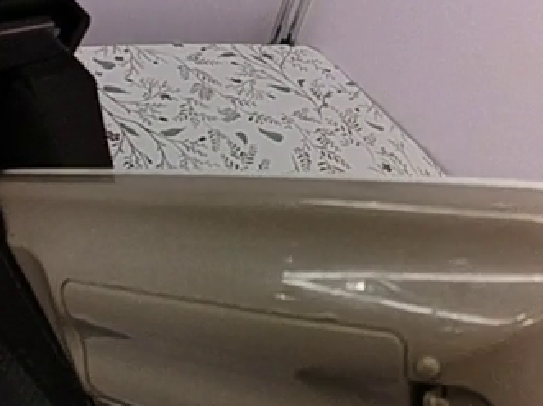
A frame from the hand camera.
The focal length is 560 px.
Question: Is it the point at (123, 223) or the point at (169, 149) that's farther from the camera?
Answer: the point at (169, 149)

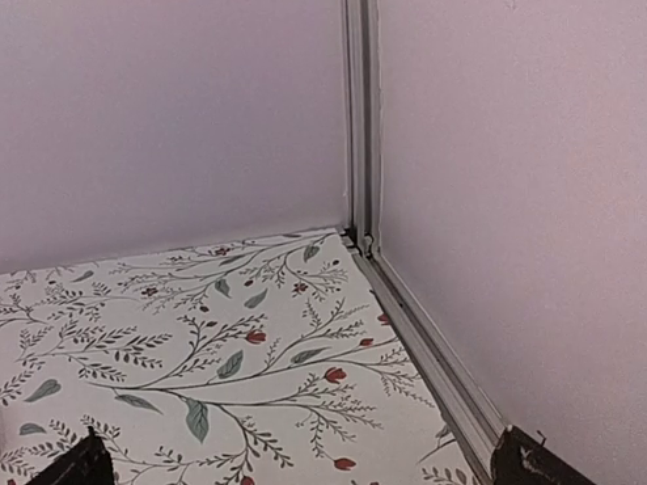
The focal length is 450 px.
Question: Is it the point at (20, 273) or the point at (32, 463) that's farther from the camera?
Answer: the point at (20, 273)

